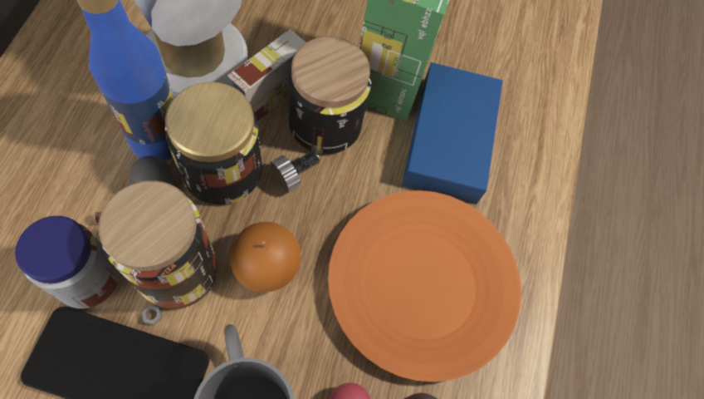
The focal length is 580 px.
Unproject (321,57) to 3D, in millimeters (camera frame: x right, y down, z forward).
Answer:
(-30, -139, 564)

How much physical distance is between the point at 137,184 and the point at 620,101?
1.666m

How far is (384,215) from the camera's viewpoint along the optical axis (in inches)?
23.87

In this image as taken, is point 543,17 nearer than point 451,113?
No

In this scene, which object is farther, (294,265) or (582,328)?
(582,328)

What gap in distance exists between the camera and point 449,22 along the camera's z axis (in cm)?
73.7

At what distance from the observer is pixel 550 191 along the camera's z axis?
0.653 metres

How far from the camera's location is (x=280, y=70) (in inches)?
23.94

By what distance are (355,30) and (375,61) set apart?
0.466ft

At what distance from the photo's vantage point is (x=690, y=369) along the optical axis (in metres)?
1.453

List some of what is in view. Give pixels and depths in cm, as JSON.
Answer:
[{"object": "jar", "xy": [214, 142], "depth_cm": 51.4}, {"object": "phone", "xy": [110, 361], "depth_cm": 52.9}]

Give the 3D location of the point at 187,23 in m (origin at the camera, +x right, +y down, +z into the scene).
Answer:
(-0.151, -0.161, 0.527)

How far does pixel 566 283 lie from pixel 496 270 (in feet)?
3.338

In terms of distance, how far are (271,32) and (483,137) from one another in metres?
0.288

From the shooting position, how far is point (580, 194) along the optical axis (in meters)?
1.624

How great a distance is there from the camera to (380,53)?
582 mm

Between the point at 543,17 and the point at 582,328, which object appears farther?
the point at 582,328

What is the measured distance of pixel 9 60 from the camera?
65.3 cm
